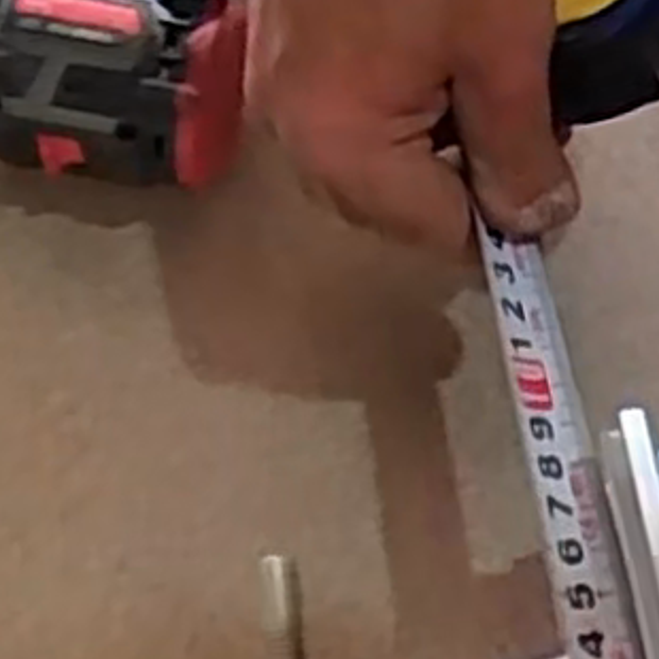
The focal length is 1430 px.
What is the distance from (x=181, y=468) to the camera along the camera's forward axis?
1.344 ft

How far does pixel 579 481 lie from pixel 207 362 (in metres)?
0.136

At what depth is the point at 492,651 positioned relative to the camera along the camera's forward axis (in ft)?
1.280

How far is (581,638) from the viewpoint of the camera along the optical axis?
30.9cm

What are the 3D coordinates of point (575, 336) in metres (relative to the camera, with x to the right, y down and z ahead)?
(0.073, 0.002, 0.429)

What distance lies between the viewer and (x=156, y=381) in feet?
1.373

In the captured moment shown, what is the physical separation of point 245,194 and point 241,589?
0.118 metres

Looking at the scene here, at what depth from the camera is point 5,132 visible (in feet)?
1.364

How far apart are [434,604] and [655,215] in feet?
0.465

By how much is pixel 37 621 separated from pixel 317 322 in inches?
4.54

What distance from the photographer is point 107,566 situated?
1.293 feet

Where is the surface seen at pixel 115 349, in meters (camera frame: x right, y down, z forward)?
(-0.063, 0.006, 0.422)

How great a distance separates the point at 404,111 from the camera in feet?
1.053

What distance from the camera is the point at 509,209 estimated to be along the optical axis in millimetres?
347

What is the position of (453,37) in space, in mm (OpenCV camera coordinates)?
(27, -64, 311)

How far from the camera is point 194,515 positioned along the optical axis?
1.324ft

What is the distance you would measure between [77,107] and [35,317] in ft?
0.214

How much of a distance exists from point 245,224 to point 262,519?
0.296 ft
